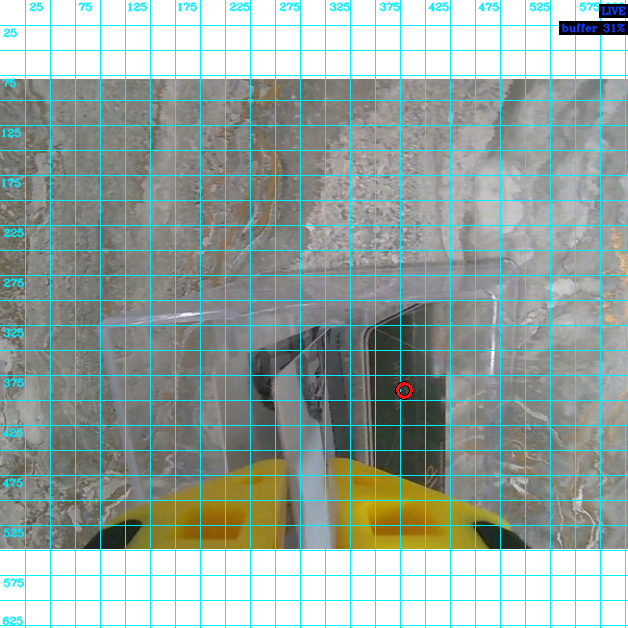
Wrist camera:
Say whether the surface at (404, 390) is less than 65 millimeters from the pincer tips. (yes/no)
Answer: Yes
